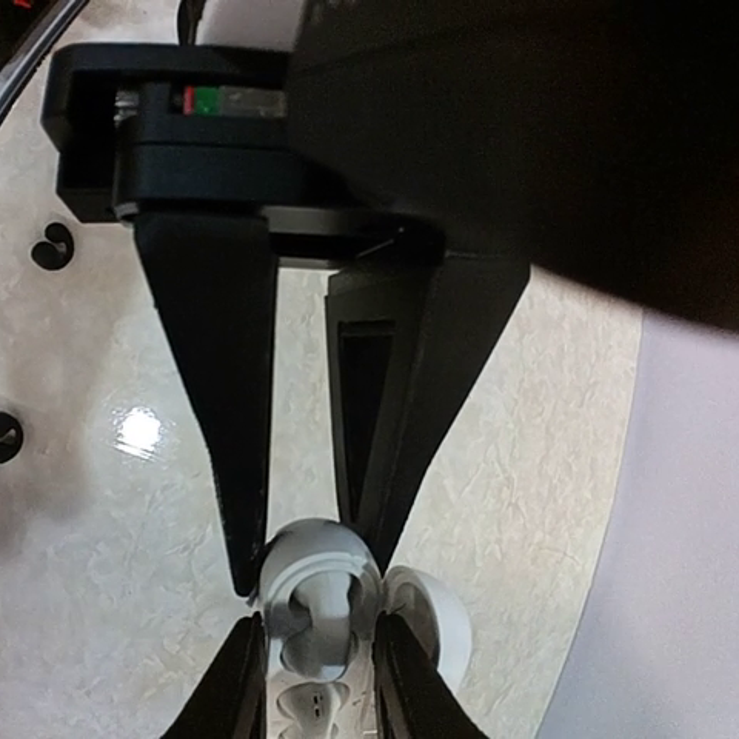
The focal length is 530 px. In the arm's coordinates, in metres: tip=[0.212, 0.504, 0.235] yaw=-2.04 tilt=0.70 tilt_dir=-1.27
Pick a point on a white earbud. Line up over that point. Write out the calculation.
White earbud: pixel (321, 628)
Going straight down, the gripper lands at: (319, 638)
Gap right in the image ≈ 0.000 m
Gap up in the image ≈ 0.003 m
Image right, in the arm's axes = (cos(yaw), sin(yaw)) = (cos(-2.04), sin(-2.04)) = (-0.452, -0.892)
Image up, in the arm's axes = (-sin(yaw), cos(yaw)) = (0.892, -0.452)
Move = gap right × image right + gap up × image up = 0.000 × (-0.452, -0.892) + 0.003 × (0.892, -0.452) = (0.003, -0.001) m
Goal = tip + move = (0.212, 0.504) + (0.003, -0.001) = (0.215, 0.503) m
Distance to move = √(0.003² + (-0.001)²) = 0.003 m
Lined up before the move (within 0.02 m)? 0.003 < 0.02, so yes
